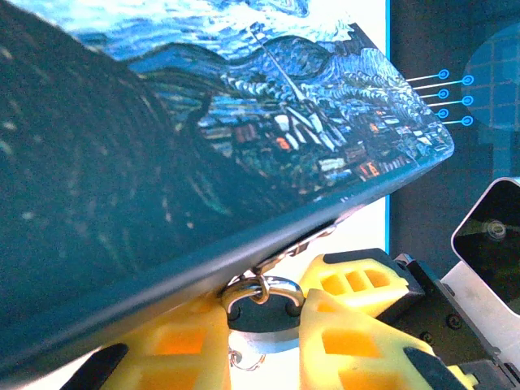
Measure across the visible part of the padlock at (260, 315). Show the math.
True size ≈ 1.9 cm
Opposite edges: (228, 321), (300, 308)
Size in pixels = √((300 − 228)² + (321 − 308)²) = 73 px
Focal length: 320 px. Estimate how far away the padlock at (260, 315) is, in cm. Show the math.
Distance from the camera = focal length × true size / size in pixels = 320 × 1.9 / 73 = 8.3 cm
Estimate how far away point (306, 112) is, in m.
0.076
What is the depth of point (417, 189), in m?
0.628
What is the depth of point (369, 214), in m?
0.527
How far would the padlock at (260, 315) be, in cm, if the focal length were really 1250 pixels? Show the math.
Distance from the camera = focal length × true size / size in pixels = 1250 × 1.9 / 73 = 32.5 cm
